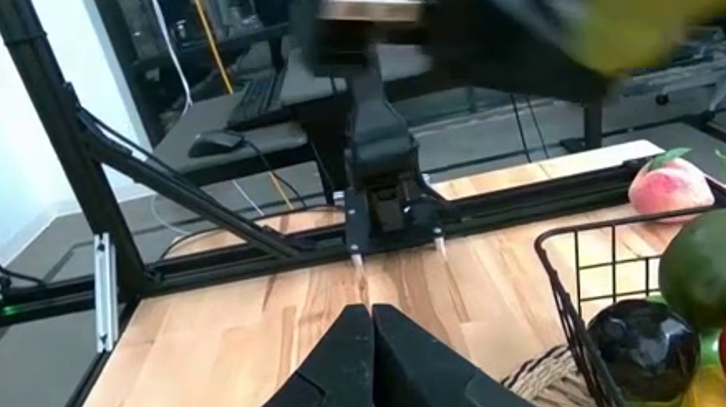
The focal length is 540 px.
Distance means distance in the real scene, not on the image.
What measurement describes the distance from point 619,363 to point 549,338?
18.1 centimetres

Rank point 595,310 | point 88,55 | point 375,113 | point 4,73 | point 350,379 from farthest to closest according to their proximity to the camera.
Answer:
point 88,55, point 4,73, point 375,113, point 595,310, point 350,379

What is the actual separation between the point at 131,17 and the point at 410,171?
341.9cm

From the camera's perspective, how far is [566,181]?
75.1cm

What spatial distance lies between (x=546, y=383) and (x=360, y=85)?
1.268ft

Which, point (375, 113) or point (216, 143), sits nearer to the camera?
point (375, 113)

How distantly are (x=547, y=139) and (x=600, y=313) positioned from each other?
3.01 meters

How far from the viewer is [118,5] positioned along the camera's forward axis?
3441 mm

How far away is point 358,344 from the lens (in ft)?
0.27

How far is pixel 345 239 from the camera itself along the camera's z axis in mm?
700

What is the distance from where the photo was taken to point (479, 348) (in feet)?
1.66

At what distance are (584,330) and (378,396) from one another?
0.28 metres

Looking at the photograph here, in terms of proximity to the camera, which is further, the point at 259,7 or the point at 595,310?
the point at 259,7

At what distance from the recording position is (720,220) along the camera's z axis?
0.36 m

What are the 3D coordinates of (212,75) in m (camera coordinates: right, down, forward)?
(-1.019, -0.866, 3.620)

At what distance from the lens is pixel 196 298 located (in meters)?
0.68

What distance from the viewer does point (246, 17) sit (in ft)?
11.48

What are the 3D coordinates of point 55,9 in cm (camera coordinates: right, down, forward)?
(-184.2, -116.6, 313.8)

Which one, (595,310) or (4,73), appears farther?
(4,73)

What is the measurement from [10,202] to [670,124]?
3.77 m

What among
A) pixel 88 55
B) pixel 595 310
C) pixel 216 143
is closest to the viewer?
pixel 595 310

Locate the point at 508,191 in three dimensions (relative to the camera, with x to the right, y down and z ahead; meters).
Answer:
(0.199, -0.016, 0.761)

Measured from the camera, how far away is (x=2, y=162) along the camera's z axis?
2963 millimetres
